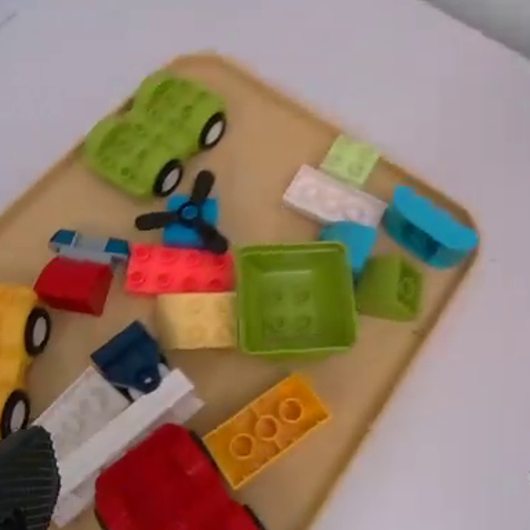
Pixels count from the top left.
Measuring horizontal pixel position from the image's left edge, is the red block @ column 76, row 286 farther from that edge than the green hollow block @ column 391, row 283? no
Seen from the camera, to align the gripper with the green hollow block @ column 391, row 283, should I move the green hollow block @ column 391, row 283 left or right? left
If you rotated this photo by 180 degrees, would the red block @ column 76, row 286 be the higher of the two, compared with the white block @ column 315, row 193? yes
If something struck the red block @ column 76, row 286 on its left as seen in the photo, would the red block @ column 76, row 286 move toward the edge or the middle of the frame? the middle
If the photo were rotated 90 degrees clockwise, which would be further left: the white block @ column 315, row 193 or the red block @ column 76, row 286? the red block
